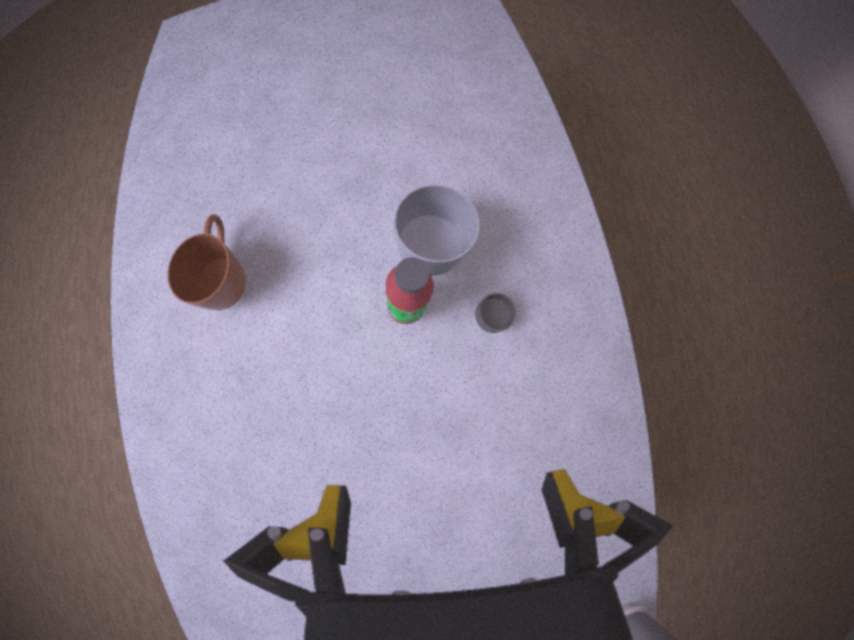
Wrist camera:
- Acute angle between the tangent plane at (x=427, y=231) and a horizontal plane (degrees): 0
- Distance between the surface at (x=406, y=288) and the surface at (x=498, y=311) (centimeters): 17.6
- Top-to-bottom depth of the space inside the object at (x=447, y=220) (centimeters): 7.0
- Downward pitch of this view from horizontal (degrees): 79
